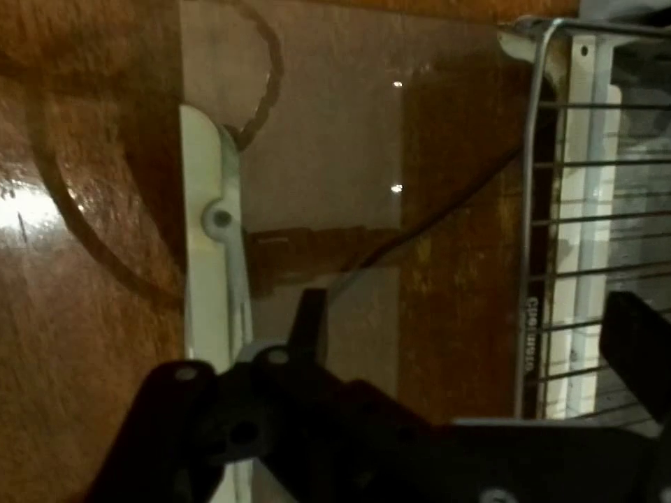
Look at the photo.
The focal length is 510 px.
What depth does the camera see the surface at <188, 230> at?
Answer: 17.7 centimetres.
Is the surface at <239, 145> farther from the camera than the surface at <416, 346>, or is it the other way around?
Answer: The surface at <416, 346>.
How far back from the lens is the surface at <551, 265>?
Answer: 24.4 centimetres.
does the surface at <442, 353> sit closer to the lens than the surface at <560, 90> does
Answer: No.
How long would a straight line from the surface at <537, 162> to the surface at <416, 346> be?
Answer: 10.7 centimetres.
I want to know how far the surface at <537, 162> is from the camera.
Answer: 23.9 centimetres.
